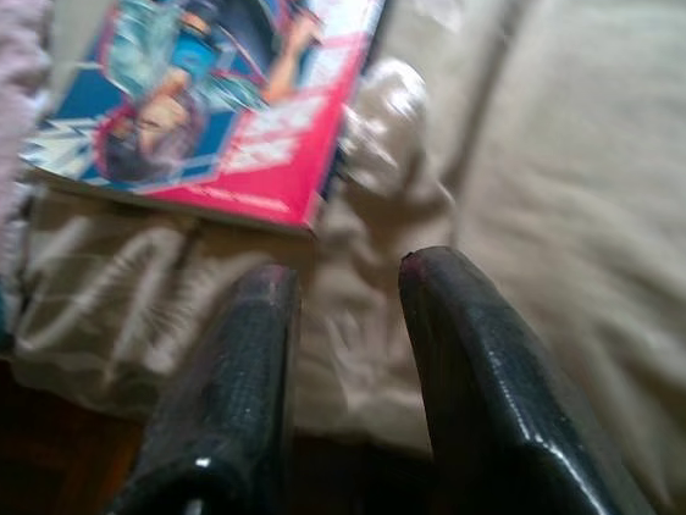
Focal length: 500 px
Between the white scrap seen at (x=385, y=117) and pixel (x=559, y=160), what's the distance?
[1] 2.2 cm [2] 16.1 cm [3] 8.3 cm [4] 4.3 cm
3
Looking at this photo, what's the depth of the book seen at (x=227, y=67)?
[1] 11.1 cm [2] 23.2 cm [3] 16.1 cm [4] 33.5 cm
2
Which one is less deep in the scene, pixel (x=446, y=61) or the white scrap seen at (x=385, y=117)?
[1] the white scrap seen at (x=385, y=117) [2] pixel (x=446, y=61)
1
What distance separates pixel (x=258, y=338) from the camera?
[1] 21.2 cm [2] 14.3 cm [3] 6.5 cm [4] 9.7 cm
3
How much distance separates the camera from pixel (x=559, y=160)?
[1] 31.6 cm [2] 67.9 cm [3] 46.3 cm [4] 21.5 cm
4
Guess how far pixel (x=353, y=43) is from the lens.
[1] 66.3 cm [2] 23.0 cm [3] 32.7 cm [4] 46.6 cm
2
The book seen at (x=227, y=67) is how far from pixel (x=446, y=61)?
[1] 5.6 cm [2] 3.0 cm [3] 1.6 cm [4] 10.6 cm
4
